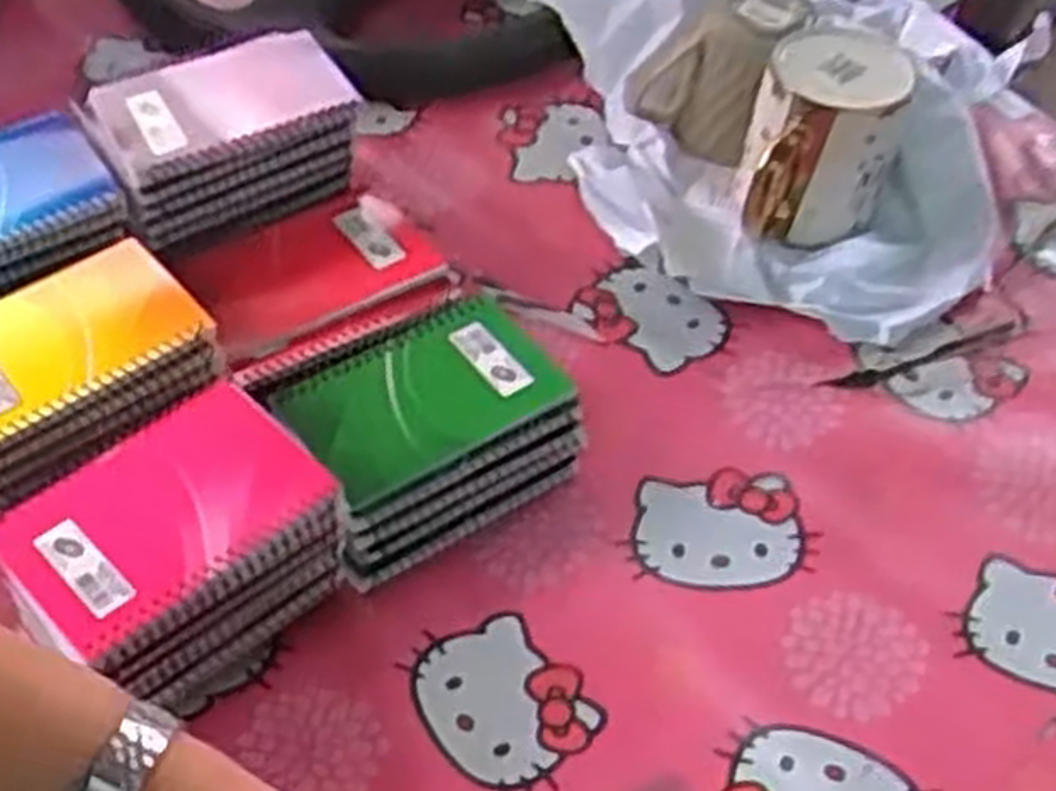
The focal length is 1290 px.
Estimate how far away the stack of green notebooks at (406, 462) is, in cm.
64.8
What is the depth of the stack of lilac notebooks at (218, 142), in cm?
73.2
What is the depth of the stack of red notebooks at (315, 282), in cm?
71.4
